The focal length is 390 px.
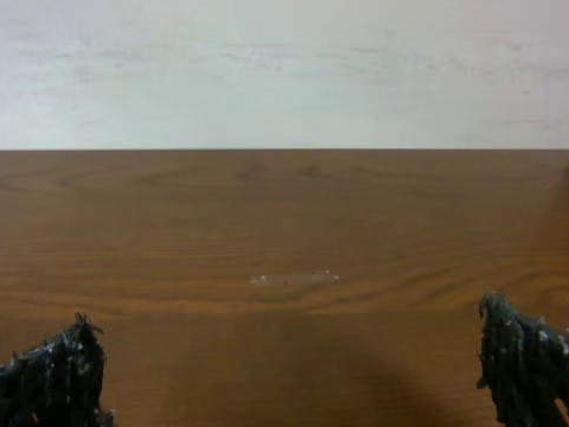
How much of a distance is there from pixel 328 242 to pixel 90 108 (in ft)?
1.347

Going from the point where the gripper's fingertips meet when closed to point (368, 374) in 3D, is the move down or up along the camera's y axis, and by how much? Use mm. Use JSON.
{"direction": "down", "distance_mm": 82}

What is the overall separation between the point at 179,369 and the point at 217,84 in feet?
1.353

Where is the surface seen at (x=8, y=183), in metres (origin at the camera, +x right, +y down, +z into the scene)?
(-0.362, -0.040, 0.497)

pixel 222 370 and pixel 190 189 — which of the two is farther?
pixel 190 189

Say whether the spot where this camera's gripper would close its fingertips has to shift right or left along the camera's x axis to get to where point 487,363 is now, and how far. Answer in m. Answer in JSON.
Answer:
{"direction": "right", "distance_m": 0.047}

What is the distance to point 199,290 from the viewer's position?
344 mm

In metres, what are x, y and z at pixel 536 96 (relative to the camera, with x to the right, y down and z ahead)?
(0.396, -0.183, 0.602)

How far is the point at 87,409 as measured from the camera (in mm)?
90

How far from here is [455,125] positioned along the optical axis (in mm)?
619

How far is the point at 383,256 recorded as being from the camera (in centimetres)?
39.5

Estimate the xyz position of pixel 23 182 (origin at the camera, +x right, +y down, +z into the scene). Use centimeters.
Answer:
(-34.6, -4.2, 50.1)

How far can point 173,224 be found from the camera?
0.431 metres

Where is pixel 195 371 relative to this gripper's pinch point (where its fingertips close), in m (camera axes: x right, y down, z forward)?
(-0.063, 0.079, 0.180)

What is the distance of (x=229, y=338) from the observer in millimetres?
301

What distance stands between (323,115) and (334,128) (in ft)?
0.095

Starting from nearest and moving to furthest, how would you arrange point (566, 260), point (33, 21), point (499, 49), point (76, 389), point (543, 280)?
point (76, 389)
point (543, 280)
point (566, 260)
point (33, 21)
point (499, 49)

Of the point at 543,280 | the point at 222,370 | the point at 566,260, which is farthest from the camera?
the point at 566,260

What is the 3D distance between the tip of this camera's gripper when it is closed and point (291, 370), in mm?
201

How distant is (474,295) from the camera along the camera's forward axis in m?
0.350

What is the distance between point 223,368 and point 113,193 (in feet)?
0.985

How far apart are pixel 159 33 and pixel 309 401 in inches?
19.28

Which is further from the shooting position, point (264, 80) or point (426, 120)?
point (426, 120)

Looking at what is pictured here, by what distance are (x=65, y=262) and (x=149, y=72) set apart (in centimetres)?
30.3

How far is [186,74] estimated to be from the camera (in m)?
0.547

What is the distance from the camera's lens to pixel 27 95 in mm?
545

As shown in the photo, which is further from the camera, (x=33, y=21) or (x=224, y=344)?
(x=33, y=21)
